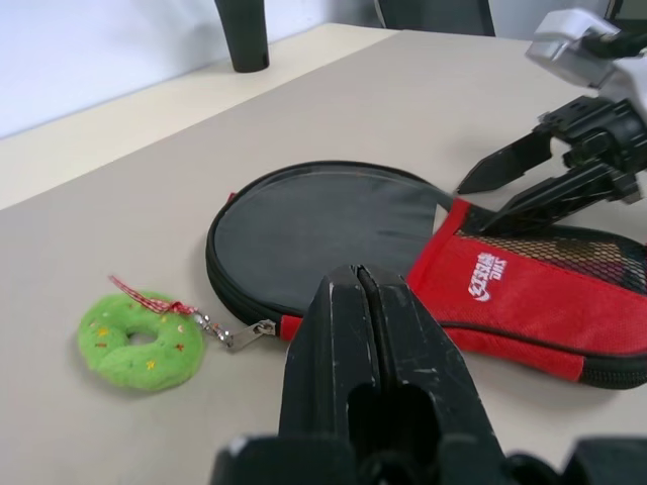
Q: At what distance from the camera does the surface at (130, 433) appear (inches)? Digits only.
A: 7.4
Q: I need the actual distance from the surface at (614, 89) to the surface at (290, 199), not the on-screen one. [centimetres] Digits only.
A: 21.9
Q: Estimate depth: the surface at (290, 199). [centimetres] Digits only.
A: 30.9
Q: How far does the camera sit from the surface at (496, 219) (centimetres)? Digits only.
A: 25.6
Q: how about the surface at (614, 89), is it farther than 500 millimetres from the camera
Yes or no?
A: no
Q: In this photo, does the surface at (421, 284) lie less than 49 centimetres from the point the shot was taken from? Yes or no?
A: yes
